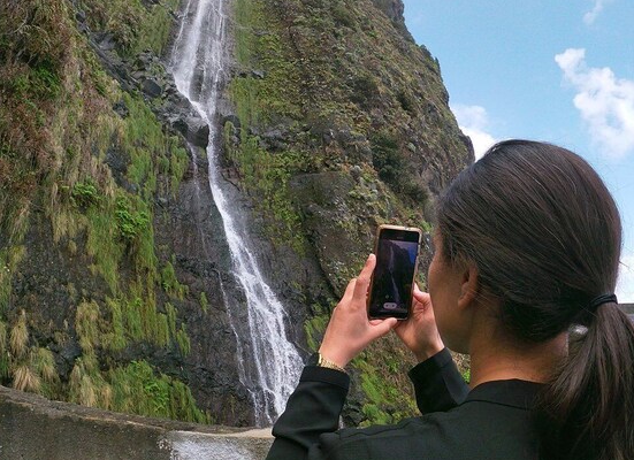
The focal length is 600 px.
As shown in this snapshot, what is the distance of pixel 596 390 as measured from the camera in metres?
1.09

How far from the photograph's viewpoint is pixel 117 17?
43.2 feet

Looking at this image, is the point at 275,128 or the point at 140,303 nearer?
the point at 140,303

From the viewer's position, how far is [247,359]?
28.6ft

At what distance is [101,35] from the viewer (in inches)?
485

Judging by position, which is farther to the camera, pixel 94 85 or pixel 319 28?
pixel 319 28

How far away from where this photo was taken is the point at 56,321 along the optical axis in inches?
263

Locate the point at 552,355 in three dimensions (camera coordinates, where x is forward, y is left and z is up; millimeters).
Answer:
(1251, -500, -267)

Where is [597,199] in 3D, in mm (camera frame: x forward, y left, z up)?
(1237, -596, 64)

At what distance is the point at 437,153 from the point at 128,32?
30.6 feet

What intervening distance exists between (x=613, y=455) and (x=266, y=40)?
17.4 metres

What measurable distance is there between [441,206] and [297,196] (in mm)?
10954

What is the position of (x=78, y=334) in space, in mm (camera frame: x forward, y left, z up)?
(6757, 2587, -1131)

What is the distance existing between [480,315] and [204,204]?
9.64 m

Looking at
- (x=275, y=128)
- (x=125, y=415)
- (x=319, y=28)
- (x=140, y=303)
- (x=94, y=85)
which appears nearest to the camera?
(x=125, y=415)

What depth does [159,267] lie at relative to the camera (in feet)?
28.5

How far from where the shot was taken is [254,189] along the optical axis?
12.1 m

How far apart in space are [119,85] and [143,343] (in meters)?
5.20

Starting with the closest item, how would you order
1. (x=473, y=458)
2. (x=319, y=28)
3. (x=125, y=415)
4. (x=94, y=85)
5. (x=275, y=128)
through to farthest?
(x=473, y=458) < (x=125, y=415) < (x=94, y=85) < (x=275, y=128) < (x=319, y=28)

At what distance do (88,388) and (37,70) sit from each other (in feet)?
13.8

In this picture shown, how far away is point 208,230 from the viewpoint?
10.2 meters

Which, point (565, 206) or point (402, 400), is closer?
point (565, 206)

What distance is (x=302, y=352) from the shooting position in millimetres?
9563
